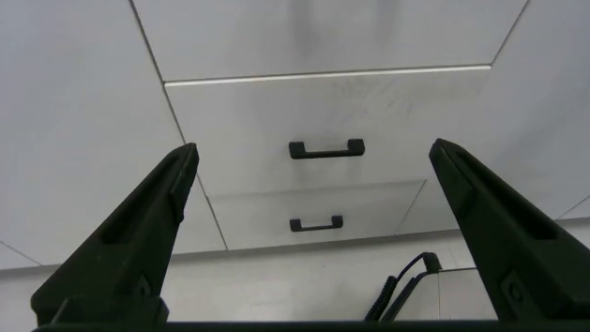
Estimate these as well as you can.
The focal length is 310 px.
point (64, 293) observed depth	6.5 centimeters
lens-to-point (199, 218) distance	52.4 centimeters
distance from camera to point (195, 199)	48.3 centimeters
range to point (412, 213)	60.2 centimeters
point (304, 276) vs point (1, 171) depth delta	28.8 centimeters
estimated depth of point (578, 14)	30.9 centimeters
